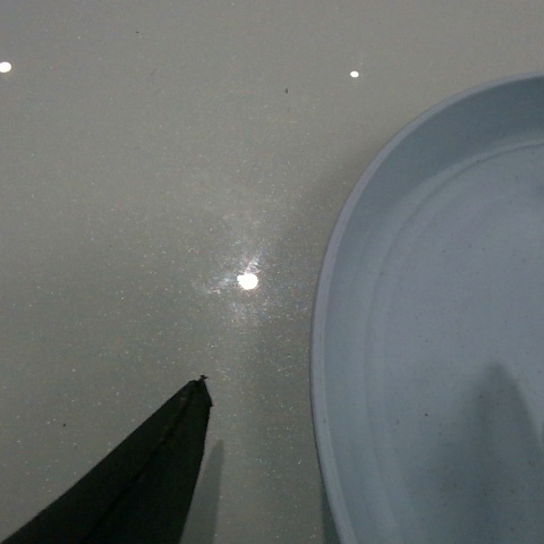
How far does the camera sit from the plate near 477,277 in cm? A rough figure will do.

14 centimetres

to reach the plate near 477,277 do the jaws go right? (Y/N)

Y

